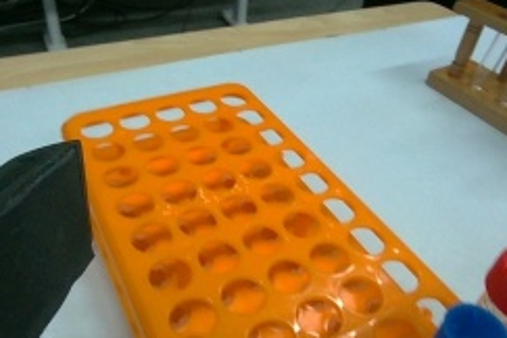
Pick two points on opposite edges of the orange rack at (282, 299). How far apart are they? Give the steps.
Actual size ≈ 12.6 cm
Opposite edges: (117, 288), (370, 211)
Apparent size = √((370 - 117)² + (288 - 211)²) = 264 px
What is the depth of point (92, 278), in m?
0.239
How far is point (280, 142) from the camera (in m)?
0.271
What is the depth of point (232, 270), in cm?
19.5
